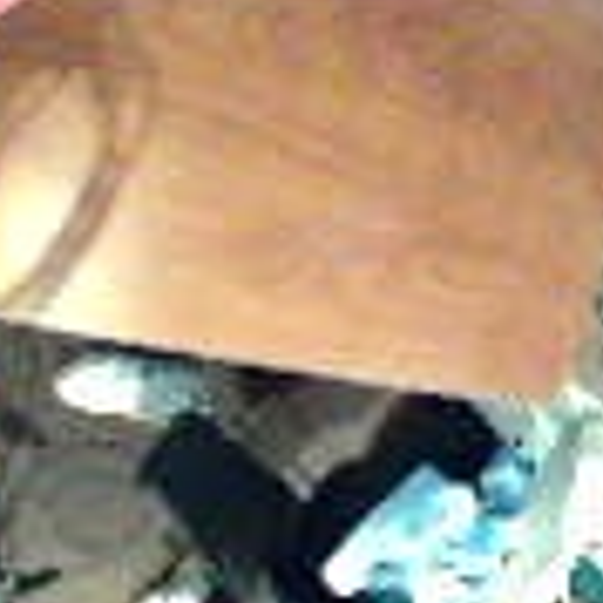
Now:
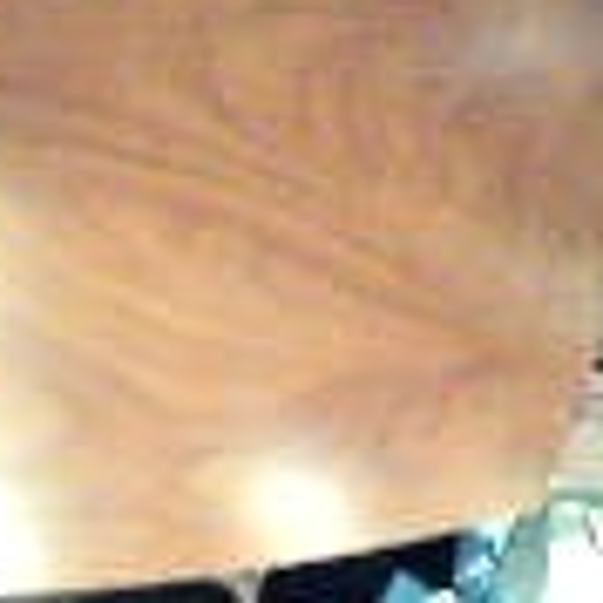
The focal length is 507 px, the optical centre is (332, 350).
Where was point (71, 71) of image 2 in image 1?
[90, 26]
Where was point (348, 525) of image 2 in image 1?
[308, 346]
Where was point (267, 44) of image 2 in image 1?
out of view
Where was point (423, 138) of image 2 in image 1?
[350, 49]
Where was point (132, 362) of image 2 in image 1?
[129, 186]
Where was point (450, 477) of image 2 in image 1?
[418, 335]
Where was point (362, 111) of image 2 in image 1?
[290, 33]
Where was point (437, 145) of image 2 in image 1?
[365, 54]
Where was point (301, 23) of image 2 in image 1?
out of view
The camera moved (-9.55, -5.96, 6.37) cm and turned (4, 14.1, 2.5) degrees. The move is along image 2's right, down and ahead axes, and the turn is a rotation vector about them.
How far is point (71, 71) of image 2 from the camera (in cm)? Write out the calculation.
In image 1: (90, 26)
Lens distortion: too large to triangulate
Estimated depth: about 10.0 cm
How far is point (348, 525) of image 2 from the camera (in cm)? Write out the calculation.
In image 1: (308, 346)
Lens distortion: small
With the camera's turn undone = (308, 346) rotated by (-4, -14.1, -2.5) degrees = (179, 386)
Shift in x = 179 - 348 = -169 px
Pixels from centre = 179 - 332 = -153 px
Depth = (focal length * move right - pixels from centre * move ahead) / shift = (507 * (-9.55) - (-153) * 6.37) / (-169) = (-4841.85 - (-974.61)) / (-169) = -3867.24 / (-169) = 22.9 cm
